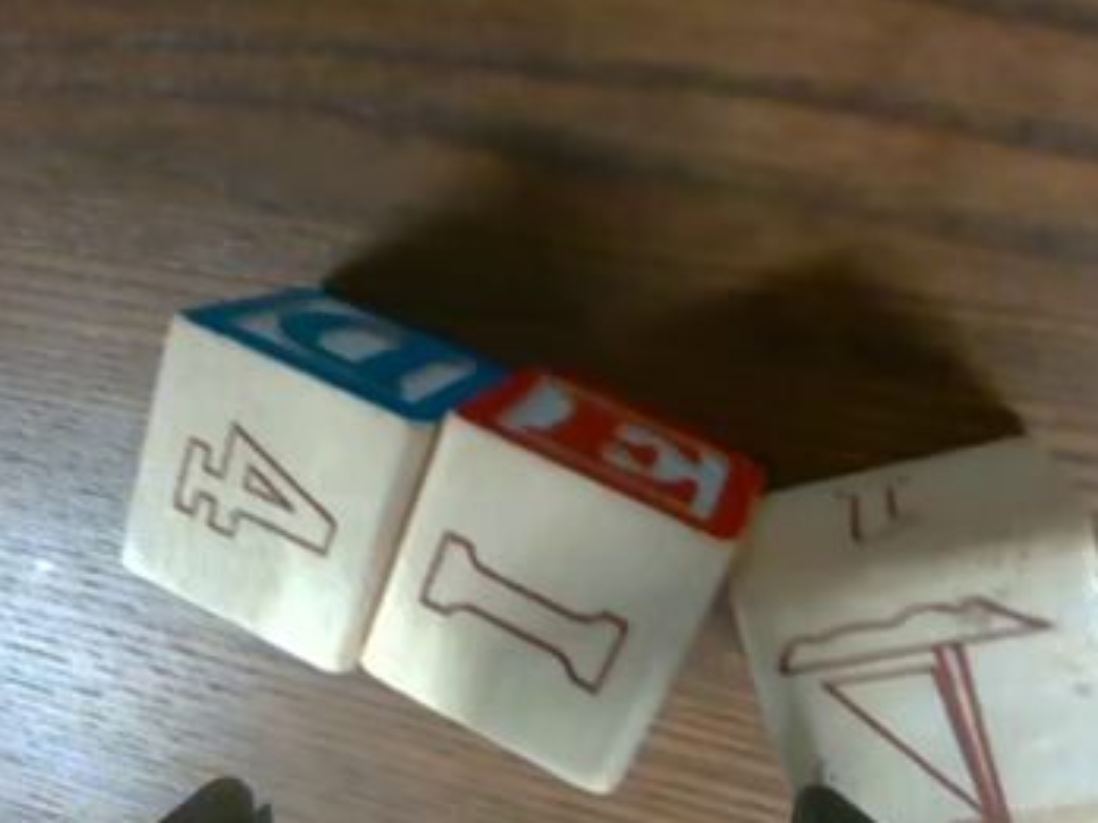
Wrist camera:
With a gradient filter shading the upper part of the frame, which of the blue-topped cube seen at <291, 480> or the pale cube seen at <954, 654> receives heavier shading? Format: JSON
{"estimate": "the blue-topped cube"}
Tap the red-topped cube seen at <553, 578> on its left side, camera view. Does the red-topped cube seen at <553, 578> end up closer or farther, relative to the pale cube seen at <954, 654>? Format: JSON
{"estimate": "closer"}
Suppose someone pokes the blue-topped cube seen at <291, 480> so it slides right in the picture; does it go toward the centre or away from the centre of the frame? Format: JSON
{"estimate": "toward the centre"}
Which direction, left or right from the camera's perspective, does the red-topped cube seen at <553, 578> travel if someone pushes it directly away from the pale cube seen at <954, 654>? Format: JSON
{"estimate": "left"}
Say someone nudges the blue-topped cube seen at <291, 480> straight away from the middle of the picture. Would it slide left or right? Format: JSON
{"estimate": "left"}
